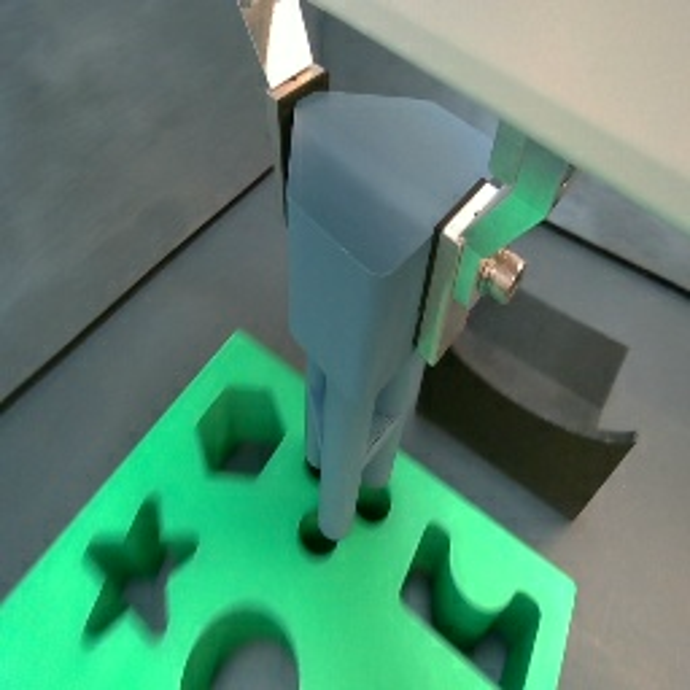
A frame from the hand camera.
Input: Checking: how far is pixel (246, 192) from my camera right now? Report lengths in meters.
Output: 0.458
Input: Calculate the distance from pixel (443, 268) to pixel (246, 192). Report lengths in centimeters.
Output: 37.5
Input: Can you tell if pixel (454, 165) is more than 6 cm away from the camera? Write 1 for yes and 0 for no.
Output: 1
